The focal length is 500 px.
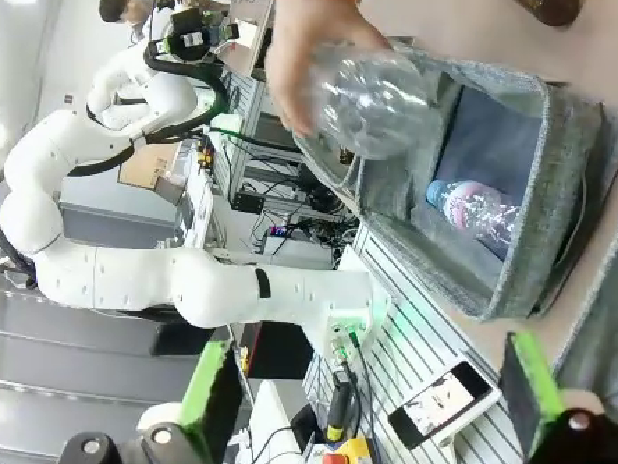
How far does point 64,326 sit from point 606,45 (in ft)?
13.639

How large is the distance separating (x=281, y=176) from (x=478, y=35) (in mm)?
1908

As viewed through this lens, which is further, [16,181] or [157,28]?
[157,28]

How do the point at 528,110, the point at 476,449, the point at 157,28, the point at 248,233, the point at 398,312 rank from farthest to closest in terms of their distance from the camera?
the point at 248,233 > the point at 398,312 > the point at 157,28 > the point at 476,449 > the point at 528,110

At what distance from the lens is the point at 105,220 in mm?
5241

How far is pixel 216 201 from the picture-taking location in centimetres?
244.4

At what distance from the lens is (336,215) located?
2.592 meters

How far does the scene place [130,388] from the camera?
11.800 feet

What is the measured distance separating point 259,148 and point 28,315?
271.3 cm

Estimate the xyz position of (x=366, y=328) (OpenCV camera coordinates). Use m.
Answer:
(0.112, 0.190, 0.975)

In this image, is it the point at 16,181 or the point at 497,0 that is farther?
the point at 16,181

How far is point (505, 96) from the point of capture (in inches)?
16.79

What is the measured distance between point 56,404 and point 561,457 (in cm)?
390.2

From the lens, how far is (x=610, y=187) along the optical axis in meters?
0.387

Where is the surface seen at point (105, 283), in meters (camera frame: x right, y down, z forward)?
(-0.343, 0.088, 0.794)

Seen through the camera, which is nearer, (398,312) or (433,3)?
(433,3)

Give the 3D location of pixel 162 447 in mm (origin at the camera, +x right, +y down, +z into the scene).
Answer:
(-33, 47, 101)

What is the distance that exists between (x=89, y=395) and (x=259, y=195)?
2211 mm

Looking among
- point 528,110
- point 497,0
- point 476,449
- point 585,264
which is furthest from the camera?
point 476,449

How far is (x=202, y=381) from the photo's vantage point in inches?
4.99

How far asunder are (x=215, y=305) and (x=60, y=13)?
5.020m

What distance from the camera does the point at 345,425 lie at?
98.5 cm

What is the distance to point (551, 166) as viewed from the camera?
0.356 metres
